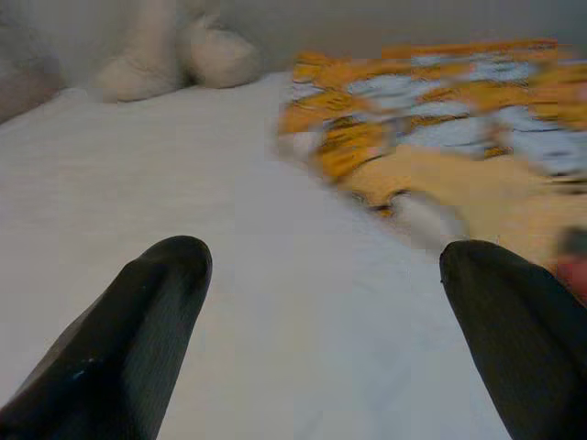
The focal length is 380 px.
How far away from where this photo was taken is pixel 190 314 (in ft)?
0.295

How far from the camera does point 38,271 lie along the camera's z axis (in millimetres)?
424

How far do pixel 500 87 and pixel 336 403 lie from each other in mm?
763

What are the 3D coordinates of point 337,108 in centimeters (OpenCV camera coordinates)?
(8.1, -22.6, 75.4)

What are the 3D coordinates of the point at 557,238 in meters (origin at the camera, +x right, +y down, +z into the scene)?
(0.248, 0.018, 0.350)

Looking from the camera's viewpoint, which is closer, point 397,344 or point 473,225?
point 397,344

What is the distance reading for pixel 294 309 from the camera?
1.132 feet

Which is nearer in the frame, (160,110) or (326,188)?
(326,188)

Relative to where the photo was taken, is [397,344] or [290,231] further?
[290,231]

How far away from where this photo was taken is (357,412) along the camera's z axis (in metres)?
0.262

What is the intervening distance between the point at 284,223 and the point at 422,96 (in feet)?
1.615

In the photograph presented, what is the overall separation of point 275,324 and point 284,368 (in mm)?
46

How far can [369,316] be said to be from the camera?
12.93 inches

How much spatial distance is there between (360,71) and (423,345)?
2.687ft

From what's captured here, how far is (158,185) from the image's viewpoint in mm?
577

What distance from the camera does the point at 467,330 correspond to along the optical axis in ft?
0.299

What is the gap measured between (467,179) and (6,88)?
3.739 feet

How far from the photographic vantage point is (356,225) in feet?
1.447

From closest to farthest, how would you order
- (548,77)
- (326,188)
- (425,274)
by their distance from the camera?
(425,274) → (326,188) → (548,77)

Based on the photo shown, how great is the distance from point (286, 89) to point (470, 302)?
0.898 metres

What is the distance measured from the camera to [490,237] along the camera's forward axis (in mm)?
361

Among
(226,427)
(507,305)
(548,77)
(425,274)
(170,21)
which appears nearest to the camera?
(507,305)

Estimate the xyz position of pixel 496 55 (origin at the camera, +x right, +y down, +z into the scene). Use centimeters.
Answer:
(51.9, -42.8, 95.7)
